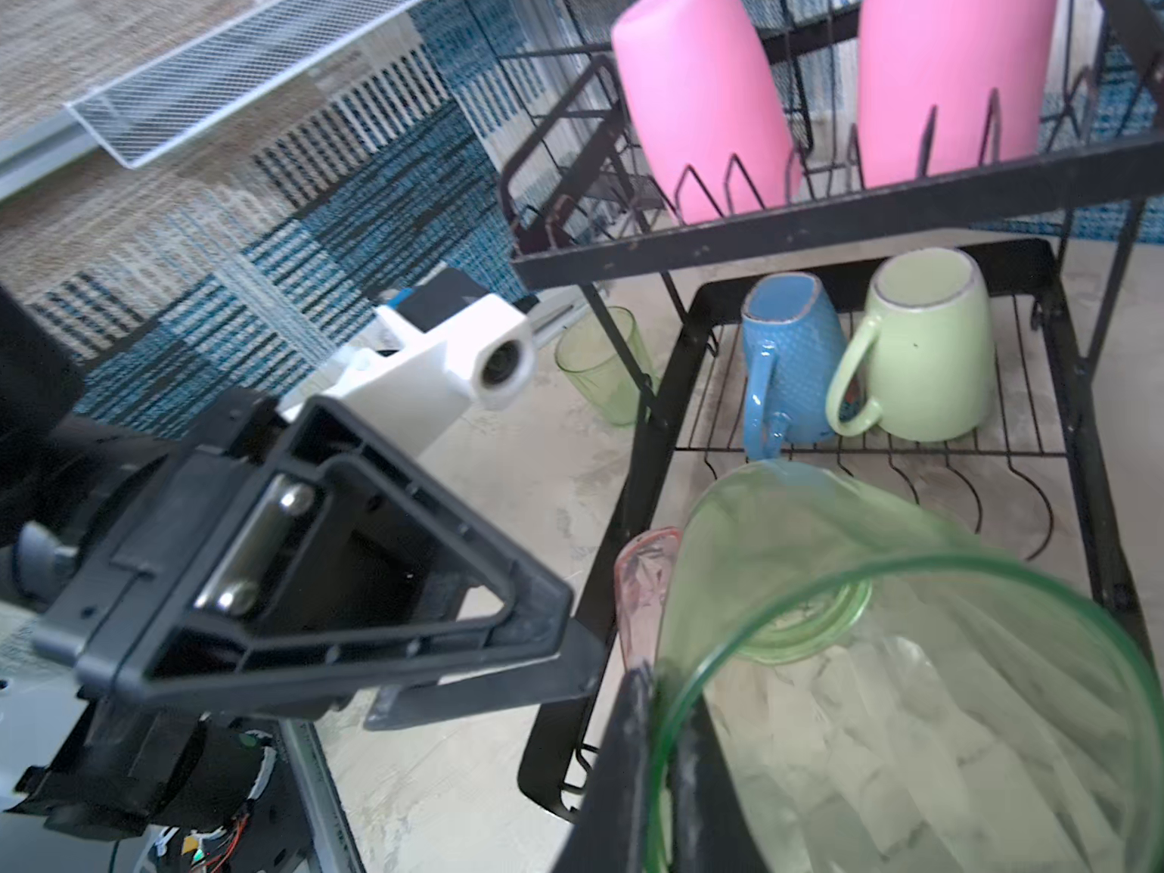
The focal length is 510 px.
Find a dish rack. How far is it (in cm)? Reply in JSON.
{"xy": [1152, 140], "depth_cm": 15.1}
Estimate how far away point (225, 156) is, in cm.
54.7
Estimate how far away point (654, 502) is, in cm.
41.7
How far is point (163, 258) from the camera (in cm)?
53.7
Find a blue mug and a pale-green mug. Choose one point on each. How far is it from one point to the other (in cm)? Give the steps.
Blue mug: at (794, 341), depth ≈ 34.2 cm
Pale-green mug: at (925, 332), depth ≈ 30.5 cm
Difference in the image plane ≈ 6.8 cm
Depth difference = 34.2 - 30.5 = 3.7 cm
Straight-line distance = √(difference in the image plane² + depth difference²) = √(6.8² + 3.7²) = 7.7 cm
